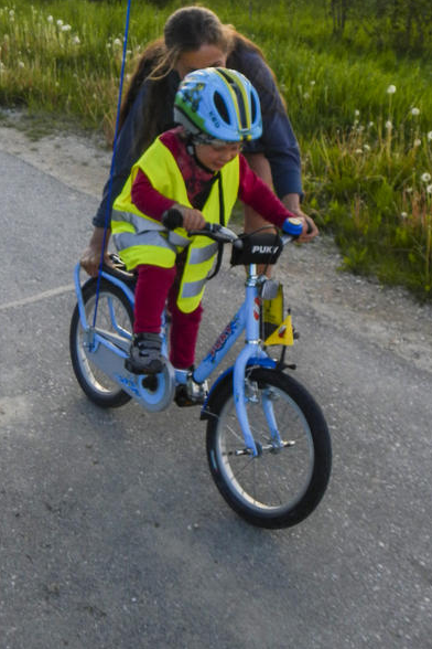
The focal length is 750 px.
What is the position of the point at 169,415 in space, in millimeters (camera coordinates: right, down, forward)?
(-224, 430, 3609)

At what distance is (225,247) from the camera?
5595 mm

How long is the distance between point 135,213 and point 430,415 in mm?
1794

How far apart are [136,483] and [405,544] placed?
1.09m

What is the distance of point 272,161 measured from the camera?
3531 mm

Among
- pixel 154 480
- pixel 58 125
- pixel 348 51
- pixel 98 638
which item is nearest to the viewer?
pixel 98 638

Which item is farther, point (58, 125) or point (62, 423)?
point (58, 125)

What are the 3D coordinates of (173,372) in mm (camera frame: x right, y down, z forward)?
(-174, 194, 3078)

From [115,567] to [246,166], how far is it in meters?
1.57

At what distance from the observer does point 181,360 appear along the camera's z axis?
322 cm

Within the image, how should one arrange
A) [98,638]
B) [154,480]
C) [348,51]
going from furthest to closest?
[348,51] → [154,480] → [98,638]

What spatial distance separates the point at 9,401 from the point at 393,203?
10.1 ft

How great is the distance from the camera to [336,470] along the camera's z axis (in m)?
3.29

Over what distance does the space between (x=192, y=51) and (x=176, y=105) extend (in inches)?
22.7

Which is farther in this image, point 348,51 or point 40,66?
point 348,51

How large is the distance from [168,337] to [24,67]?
644 centimetres

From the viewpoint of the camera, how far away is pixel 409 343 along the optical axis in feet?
14.0

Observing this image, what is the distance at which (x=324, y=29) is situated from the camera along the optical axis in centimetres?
1259

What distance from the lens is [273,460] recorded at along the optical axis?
3.06 meters

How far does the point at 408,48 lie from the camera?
11071mm

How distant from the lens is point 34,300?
451 cm

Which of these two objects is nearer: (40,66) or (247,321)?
(247,321)

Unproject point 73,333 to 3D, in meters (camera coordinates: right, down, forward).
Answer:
(-0.69, 0.04, 3.62)
